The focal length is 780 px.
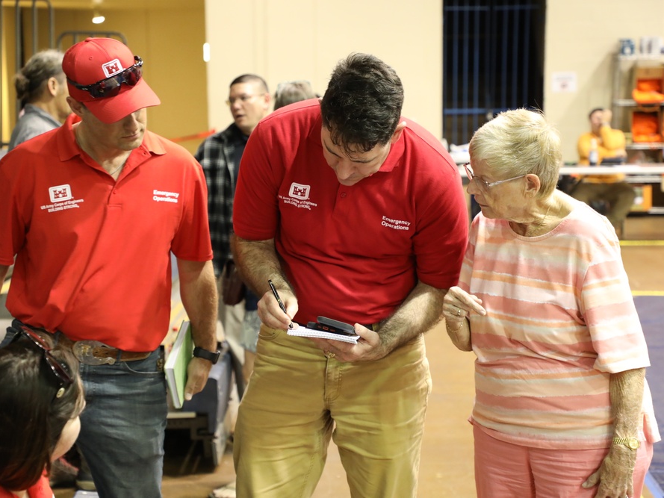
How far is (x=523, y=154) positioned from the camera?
6.85 feet

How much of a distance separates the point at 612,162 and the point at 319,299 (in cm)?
926

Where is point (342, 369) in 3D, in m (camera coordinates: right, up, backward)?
(0.03, -0.36, -2.36)

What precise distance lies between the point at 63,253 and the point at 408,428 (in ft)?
3.86

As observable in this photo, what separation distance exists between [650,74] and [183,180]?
11.4m

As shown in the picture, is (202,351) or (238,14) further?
(238,14)

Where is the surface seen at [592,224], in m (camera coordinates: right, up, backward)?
(0.70, 0.07, -2.12)

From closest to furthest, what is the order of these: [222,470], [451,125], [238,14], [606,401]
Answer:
1. [606,401]
2. [222,470]
3. [238,14]
4. [451,125]

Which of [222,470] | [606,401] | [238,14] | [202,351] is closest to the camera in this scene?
[606,401]

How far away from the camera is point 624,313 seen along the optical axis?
6.83 feet

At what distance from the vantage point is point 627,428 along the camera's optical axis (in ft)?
6.84

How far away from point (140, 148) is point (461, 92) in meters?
13.2

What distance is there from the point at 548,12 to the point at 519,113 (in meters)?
11.3

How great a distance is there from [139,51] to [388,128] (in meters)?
13.7

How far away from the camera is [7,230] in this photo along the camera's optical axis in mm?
2330

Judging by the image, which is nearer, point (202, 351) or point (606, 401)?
point (606, 401)

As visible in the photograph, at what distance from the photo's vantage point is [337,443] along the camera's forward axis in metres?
2.45

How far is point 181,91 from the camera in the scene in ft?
48.7

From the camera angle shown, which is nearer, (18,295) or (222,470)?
(18,295)

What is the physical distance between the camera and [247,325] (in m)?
4.24

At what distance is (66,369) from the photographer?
74.5 inches

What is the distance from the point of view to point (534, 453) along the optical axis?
2.21m

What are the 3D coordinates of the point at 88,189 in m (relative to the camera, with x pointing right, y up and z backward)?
(-0.74, 0.18, -2.36)
